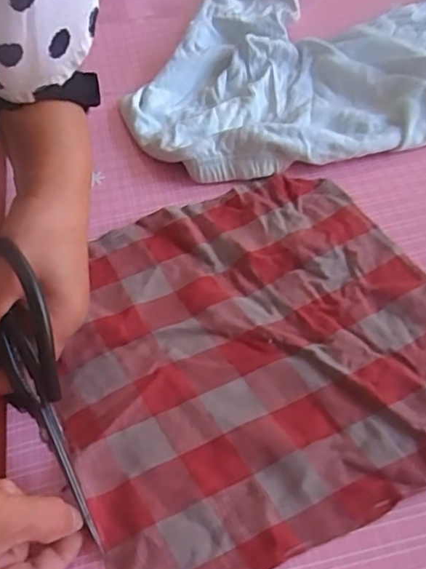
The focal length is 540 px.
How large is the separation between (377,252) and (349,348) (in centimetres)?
8.7

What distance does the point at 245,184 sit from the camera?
1.548 ft

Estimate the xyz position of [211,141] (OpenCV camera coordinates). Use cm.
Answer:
(-0.1, -12.5, 47.8)

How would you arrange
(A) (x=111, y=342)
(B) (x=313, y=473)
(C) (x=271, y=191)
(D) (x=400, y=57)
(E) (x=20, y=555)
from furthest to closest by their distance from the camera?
(D) (x=400, y=57)
(C) (x=271, y=191)
(A) (x=111, y=342)
(B) (x=313, y=473)
(E) (x=20, y=555)

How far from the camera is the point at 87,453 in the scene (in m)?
0.332

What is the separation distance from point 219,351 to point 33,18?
23.3 cm

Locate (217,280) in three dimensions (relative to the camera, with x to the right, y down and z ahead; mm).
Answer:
(3, -3, 421)

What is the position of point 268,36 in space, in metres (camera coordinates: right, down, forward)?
(0.058, -0.262, 0.579)

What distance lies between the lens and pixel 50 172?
343 millimetres

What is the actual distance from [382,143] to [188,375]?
27.2 cm

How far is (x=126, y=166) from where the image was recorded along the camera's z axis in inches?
20.23

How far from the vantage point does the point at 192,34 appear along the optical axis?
1.918 ft

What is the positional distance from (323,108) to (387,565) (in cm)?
39.5

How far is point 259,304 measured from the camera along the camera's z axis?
0.406 m

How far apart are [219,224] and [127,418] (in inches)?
7.12

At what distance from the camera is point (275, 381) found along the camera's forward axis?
1.206 feet

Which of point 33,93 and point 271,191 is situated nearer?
point 33,93

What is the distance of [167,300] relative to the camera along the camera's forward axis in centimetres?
41.0

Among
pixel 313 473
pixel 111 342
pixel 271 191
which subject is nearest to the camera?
pixel 313 473

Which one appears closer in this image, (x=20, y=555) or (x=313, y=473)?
(x=20, y=555)

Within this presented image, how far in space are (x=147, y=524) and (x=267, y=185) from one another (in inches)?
11.33

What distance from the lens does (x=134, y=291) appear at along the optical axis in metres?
0.417

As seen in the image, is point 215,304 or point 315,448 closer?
point 315,448
